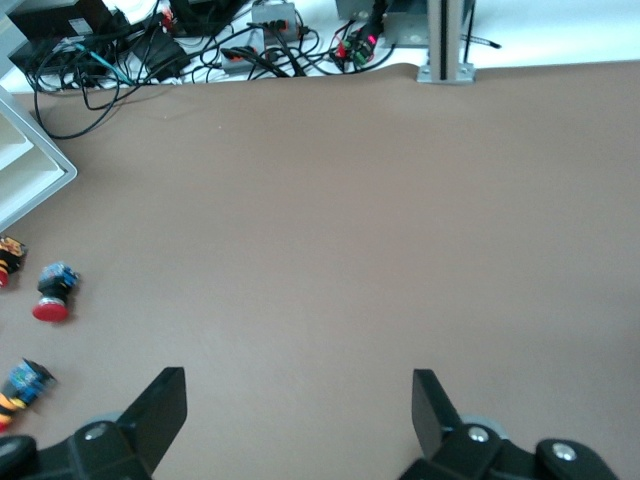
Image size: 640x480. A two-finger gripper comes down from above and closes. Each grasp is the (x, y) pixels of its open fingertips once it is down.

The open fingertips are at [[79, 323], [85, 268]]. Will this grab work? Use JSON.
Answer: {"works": false, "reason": "misses"}

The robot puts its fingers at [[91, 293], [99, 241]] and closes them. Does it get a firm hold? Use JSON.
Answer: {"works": false, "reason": "misses"}

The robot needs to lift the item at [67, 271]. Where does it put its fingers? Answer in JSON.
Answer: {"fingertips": [[60, 322], [72, 266]]}

